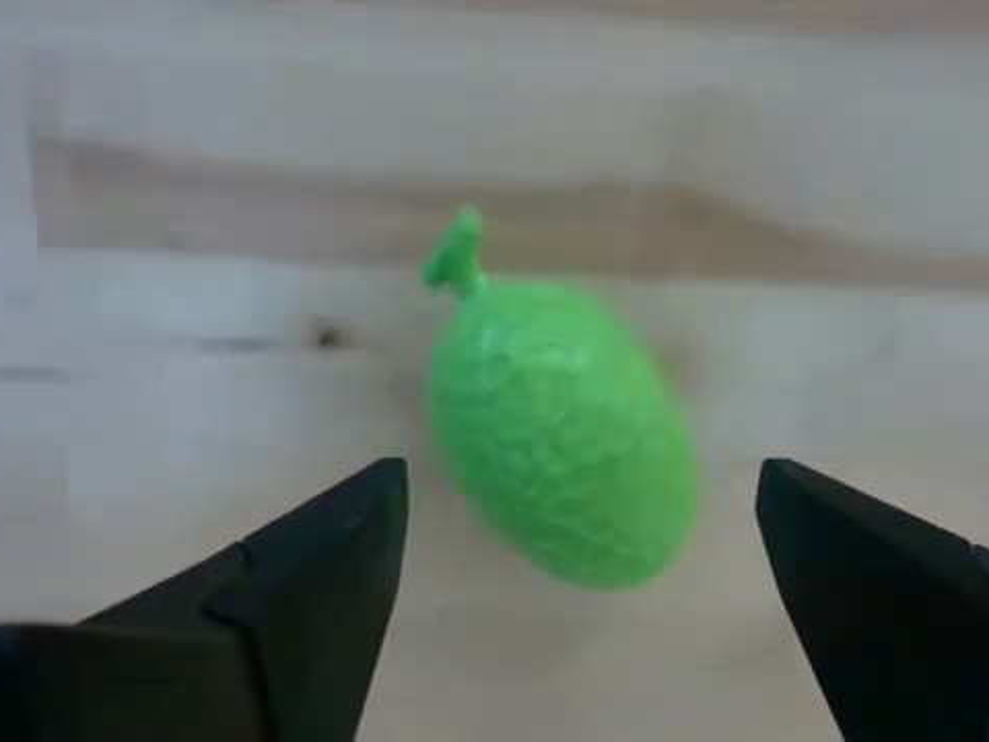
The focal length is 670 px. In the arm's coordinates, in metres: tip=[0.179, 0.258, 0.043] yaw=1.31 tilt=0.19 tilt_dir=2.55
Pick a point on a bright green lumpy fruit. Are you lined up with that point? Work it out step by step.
Bright green lumpy fruit: pixel (563, 429)
Going straight down, the gripper lands at: (581, 457)
Error right in the image: about -0.003 m
Error up in the image: about 0.005 m
Image right, in the arm's axes = (cos(yaw), sin(yaw)) = (cos(1.31), sin(1.31)) = (0.258, 0.966)
Image up, in the arm's axes = (-sin(yaw), cos(yaw)) = (-0.966, 0.258)
Move = error right * image right + error up * image up = -0.003 * (0.258, 0.966) + 0.005 * (-0.966, 0.258) = (-0.006, -0.002) m
Target = tip + move = (0.179, 0.258) + (-0.006, -0.002) = (0.173, 0.256) m
Length of the move = sqrt((-0.006)^2 + (-0.002)^2) = 0.006 m
Lined up (within 0.02 m)? 0.006 < 0.02, so yes
